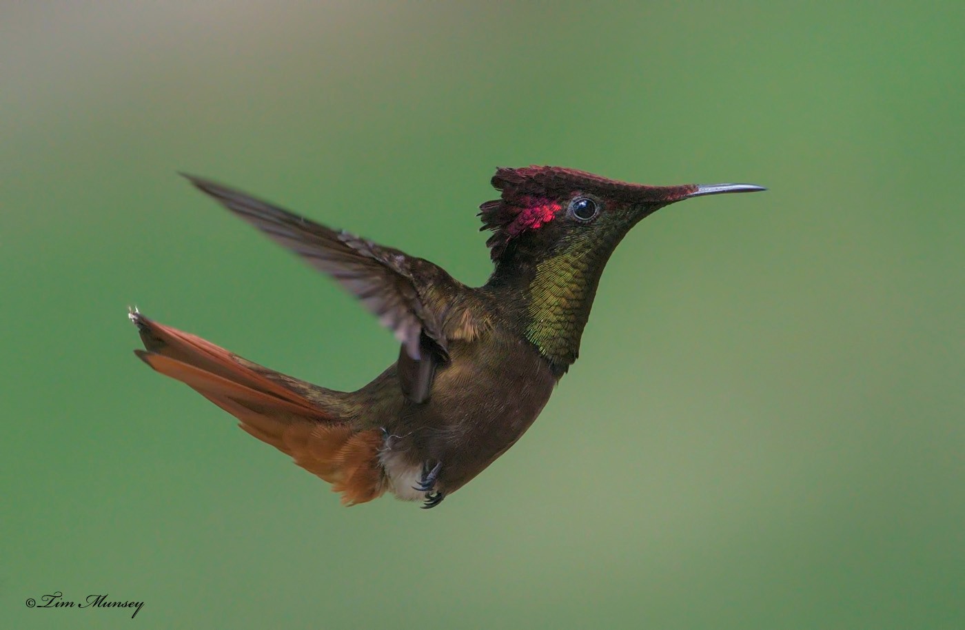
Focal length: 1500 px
In this picture, how far from the camera is the ruby topaz hummingbird seen at [439, 335]?

7.1 in

